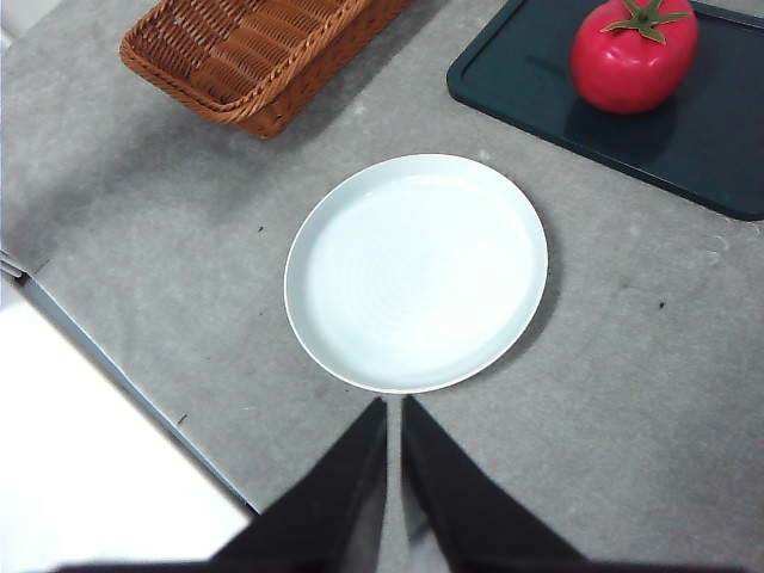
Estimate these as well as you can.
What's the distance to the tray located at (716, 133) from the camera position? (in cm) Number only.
37.2
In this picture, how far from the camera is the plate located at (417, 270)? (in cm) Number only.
38.5
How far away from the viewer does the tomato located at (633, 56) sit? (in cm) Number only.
34.6
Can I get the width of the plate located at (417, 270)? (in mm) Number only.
185
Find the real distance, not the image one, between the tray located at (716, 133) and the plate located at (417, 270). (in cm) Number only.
22.7
